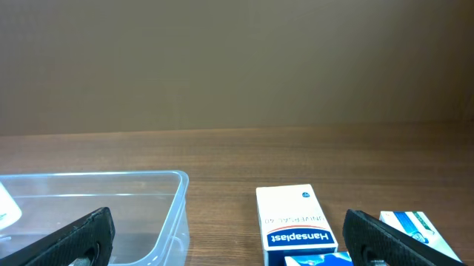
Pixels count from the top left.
TCP correction for the box at x=295, y=229: right 7 centimetres, down 15 centimetres
left/right shift for the container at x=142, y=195: left 12 centimetres
forward reach from the jaw tips to the box at x=295, y=229: 14 centimetres
